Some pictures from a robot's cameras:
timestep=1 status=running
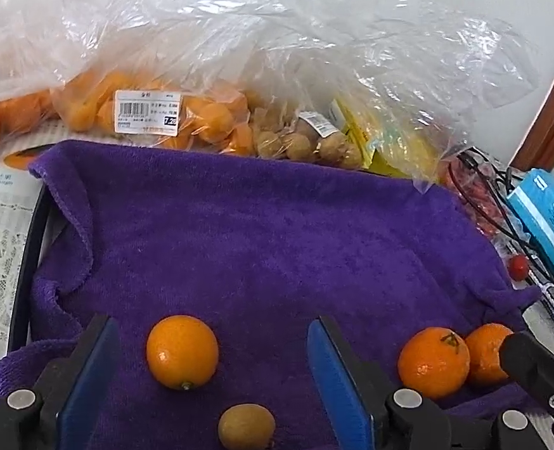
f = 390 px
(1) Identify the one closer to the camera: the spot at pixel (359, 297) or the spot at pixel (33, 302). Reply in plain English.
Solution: The spot at pixel (359, 297) and the spot at pixel (33, 302) differ in depth, and the closer of them is the spot at pixel (33, 302).
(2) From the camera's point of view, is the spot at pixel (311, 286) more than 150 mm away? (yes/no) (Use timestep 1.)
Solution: Yes
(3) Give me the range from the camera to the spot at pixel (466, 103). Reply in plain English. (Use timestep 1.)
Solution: The spot at pixel (466, 103) appears at a camera distance of 204 mm.
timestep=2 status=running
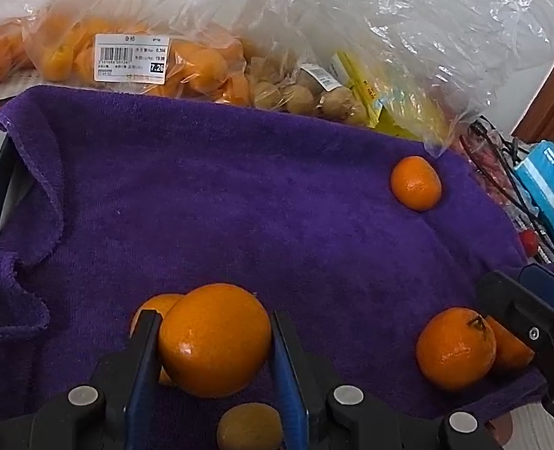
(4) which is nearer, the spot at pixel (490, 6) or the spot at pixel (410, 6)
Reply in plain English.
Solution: Comparing how far the spot at pixel (490, 6) and the spot at pixel (410, 6) are from the camera, the nearer is the spot at pixel (490, 6).
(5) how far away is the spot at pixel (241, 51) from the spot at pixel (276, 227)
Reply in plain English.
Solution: As the crow flies, the spot at pixel (276, 227) to the spot at pixel (241, 51) is 146 mm.
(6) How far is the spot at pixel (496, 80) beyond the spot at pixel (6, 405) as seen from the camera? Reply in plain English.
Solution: The depth of the spot at pixel (496, 80) exceeds that of the spot at pixel (6, 405) by 93 mm.
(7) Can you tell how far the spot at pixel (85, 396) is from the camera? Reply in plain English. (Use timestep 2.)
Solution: Along the camera's viewing axis, the spot at pixel (85, 396) is 69 mm out.
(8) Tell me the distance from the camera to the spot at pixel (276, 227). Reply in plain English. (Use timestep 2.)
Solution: The camera depth at the spot at pixel (276, 227) is 219 mm.
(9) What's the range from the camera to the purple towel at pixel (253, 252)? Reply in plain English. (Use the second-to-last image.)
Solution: The estimated depth of the purple towel at pixel (253, 252) from the camera is 253 mm.
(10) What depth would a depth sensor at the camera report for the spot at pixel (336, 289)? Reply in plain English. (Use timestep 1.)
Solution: The spot at pixel (336, 289) lies at roughly 255 mm from the camera.
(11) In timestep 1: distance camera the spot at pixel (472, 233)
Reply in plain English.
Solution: The estimated depth of the spot at pixel (472, 233) from the camera is 306 mm.
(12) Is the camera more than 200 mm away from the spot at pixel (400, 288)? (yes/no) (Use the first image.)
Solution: Yes
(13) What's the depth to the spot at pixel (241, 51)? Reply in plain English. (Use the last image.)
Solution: The spot at pixel (241, 51) appears at a camera distance of 274 mm.
